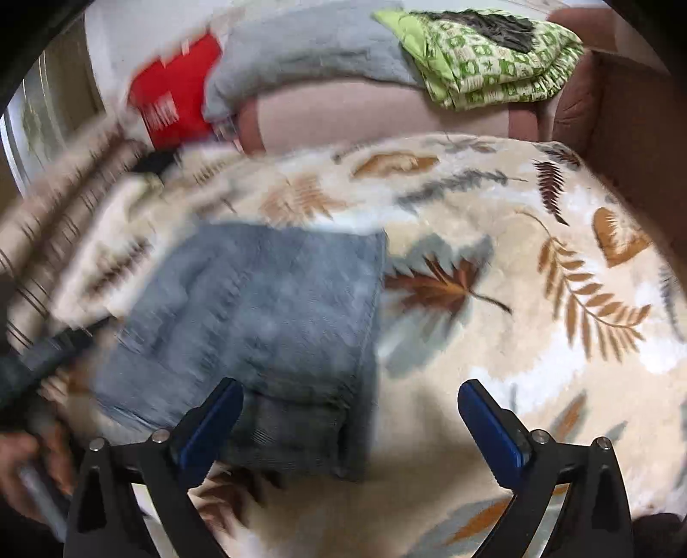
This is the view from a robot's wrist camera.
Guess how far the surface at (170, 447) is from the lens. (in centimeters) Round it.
6 cm
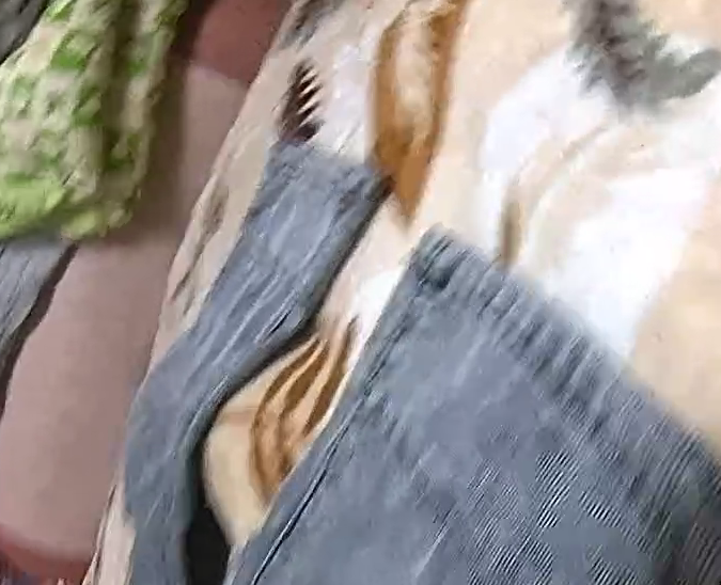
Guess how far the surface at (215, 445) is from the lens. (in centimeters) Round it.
31 cm
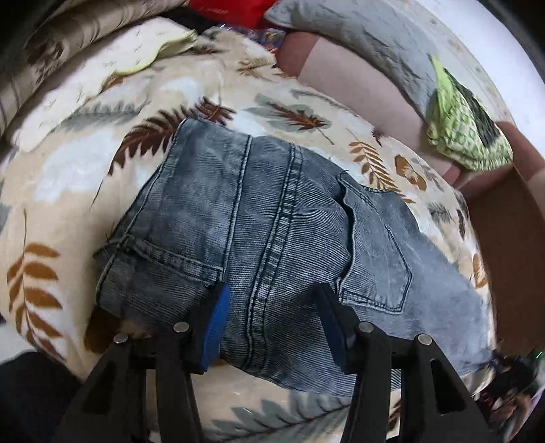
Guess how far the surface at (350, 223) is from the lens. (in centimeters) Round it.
15 cm
